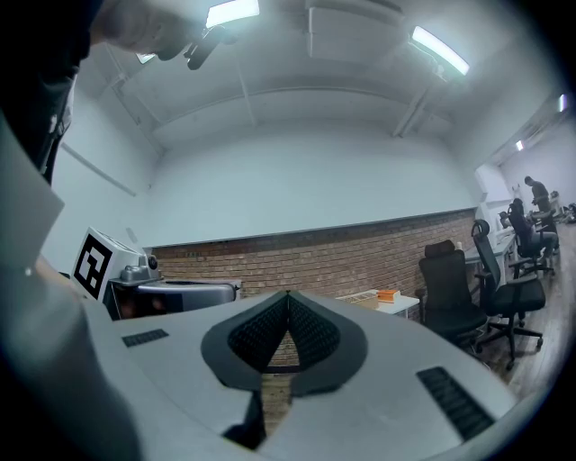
farther of point 256,254 and point 225,131 ... point 225,131
point 414,212 camera depth ... 1.2 m
which farther point 256,116 or point 173,295 ... point 256,116
depth of point 401,133 ... 1.5 m
